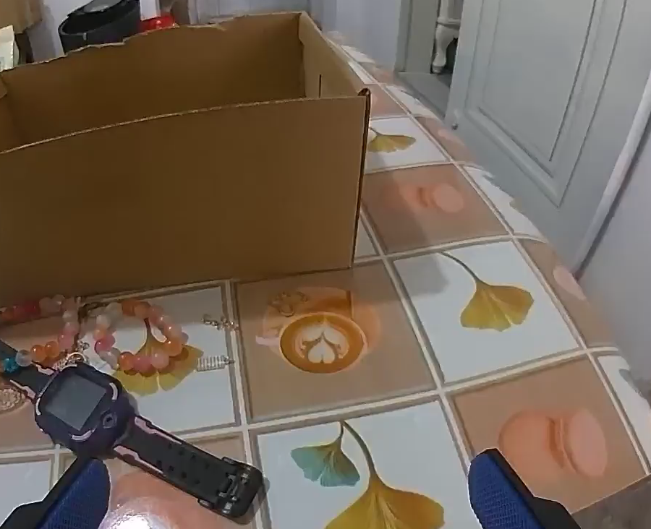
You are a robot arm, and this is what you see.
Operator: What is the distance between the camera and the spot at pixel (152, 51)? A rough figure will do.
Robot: It's 278mm away.
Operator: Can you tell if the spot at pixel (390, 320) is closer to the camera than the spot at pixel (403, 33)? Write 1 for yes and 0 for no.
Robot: 1
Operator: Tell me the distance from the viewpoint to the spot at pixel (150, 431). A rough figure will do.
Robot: I'd say 169mm.
